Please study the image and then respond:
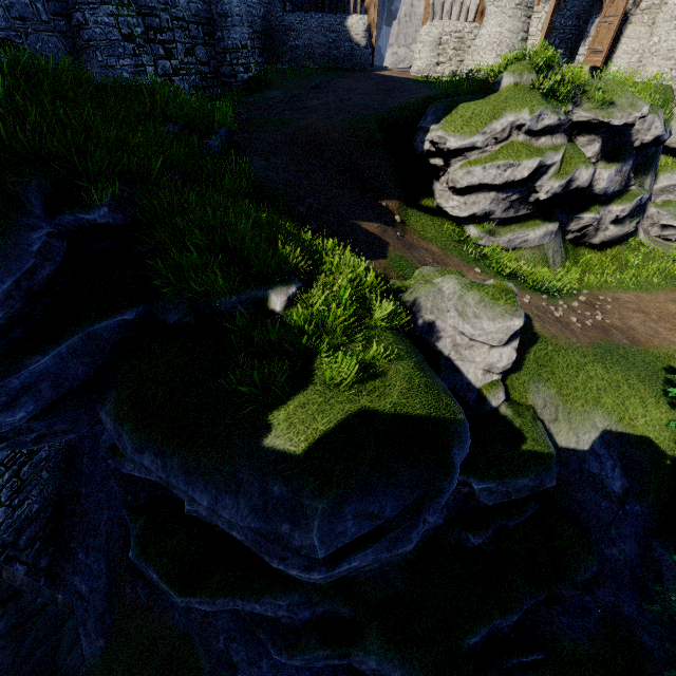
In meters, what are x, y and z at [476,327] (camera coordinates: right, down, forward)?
(3.48, -0.25, 8.46)

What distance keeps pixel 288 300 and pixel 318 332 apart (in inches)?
36.6

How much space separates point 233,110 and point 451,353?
1561 cm

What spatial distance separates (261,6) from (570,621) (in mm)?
36522

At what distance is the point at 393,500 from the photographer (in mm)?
4895

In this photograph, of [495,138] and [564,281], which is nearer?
[495,138]

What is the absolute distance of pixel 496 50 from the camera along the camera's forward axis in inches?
838

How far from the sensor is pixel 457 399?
9.20 meters

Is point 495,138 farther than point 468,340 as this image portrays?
Yes

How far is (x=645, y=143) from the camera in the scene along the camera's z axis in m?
17.4

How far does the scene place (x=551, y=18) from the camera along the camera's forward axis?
19.9m

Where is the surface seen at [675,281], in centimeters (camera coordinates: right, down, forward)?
(1802, -302, 1805)

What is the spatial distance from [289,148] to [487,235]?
9.43 m

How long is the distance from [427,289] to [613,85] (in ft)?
48.7

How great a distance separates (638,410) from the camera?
35.7ft

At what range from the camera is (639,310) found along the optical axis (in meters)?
15.9

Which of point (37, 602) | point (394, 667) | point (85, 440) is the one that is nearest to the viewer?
point (37, 602)

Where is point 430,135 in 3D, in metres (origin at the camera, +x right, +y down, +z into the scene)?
(3.82, -8.36, 13.97)

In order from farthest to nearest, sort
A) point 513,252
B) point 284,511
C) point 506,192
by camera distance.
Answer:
point 513,252 → point 506,192 → point 284,511

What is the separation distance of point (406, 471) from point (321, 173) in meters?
11.7

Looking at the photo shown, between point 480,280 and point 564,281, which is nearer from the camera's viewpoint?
point 480,280

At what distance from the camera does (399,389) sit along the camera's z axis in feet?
19.0

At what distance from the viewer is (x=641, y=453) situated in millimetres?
10664
